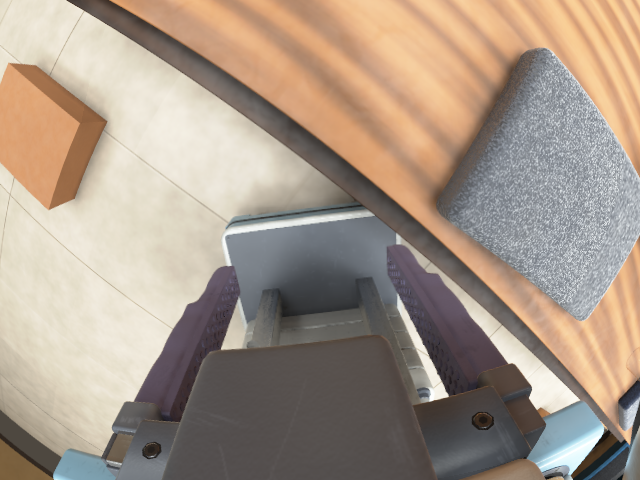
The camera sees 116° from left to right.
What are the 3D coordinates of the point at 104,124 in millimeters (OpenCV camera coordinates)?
(-829, -444, 967)

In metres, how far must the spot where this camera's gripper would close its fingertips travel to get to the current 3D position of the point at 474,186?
0.187

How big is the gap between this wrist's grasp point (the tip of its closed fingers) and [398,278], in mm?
48

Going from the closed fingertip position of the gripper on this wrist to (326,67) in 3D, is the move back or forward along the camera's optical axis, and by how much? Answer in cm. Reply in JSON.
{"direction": "forward", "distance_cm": 10.0}

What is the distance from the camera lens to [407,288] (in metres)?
0.130

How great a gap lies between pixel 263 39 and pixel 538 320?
1.674 ft

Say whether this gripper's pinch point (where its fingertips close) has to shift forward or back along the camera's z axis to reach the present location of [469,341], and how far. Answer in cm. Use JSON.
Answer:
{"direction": "back", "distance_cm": 8.3}

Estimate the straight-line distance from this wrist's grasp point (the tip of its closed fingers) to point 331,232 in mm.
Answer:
775

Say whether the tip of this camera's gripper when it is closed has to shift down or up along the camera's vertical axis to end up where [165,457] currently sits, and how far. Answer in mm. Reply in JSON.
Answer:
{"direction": "down", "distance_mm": 28}

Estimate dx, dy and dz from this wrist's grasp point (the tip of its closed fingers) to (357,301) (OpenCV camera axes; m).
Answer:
(0.128, 0.187, 0.861)

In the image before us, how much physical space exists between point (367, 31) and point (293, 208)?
2.942 feet

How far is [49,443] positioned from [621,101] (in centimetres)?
407.7

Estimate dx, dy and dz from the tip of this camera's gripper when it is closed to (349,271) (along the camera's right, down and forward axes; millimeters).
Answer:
(97, 83, 821)

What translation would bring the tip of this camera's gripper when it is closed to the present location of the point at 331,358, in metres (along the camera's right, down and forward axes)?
(0.006, 0.001, -0.123)

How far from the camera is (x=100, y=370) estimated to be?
141.3 centimetres

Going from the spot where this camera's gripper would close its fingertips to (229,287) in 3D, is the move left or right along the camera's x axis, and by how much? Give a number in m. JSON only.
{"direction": "left", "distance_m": 0.040}

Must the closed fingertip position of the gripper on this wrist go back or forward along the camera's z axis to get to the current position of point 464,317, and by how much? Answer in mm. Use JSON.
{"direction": "back", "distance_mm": 71}

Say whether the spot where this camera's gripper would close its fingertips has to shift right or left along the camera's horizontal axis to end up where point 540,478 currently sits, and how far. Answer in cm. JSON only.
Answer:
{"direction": "right", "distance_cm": 4.2}

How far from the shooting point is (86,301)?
1.249m

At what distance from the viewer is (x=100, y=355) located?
1.371 m
